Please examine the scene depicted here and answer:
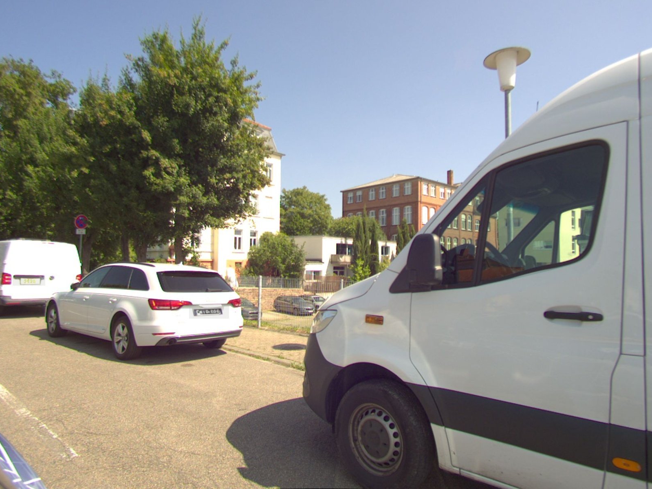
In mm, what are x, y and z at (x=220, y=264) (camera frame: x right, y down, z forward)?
(-10177, 1885, 38967)

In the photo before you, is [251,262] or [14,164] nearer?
[14,164]

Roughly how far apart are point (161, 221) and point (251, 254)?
93.5 feet

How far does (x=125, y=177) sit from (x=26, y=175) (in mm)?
11876

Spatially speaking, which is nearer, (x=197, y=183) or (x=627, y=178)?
(x=627, y=178)

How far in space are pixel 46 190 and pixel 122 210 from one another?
317 inches

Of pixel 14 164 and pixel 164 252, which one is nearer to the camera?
pixel 164 252

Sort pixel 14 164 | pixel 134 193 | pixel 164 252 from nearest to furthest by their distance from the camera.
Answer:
pixel 134 193 < pixel 164 252 < pixel 14 164

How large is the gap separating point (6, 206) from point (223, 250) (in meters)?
18.1

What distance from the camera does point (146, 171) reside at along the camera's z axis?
1354 centimetres

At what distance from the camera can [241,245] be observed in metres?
41.3

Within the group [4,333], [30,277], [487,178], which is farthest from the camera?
[30,277]

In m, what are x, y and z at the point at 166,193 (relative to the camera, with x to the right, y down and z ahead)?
(-4.80, -1.48, 12.09)

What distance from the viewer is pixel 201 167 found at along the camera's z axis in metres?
13.0

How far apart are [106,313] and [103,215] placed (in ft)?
32.3

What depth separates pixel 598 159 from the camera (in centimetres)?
208

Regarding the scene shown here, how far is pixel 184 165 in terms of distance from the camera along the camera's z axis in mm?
13251

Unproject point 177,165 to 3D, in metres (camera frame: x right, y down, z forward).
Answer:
(-4.97, -2.55, 13.44)

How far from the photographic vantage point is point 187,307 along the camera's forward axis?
5.79m

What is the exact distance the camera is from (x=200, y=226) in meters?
13.4

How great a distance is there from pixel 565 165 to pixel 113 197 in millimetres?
14081

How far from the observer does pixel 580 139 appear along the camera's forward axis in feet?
6.82

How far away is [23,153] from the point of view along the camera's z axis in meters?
22.5
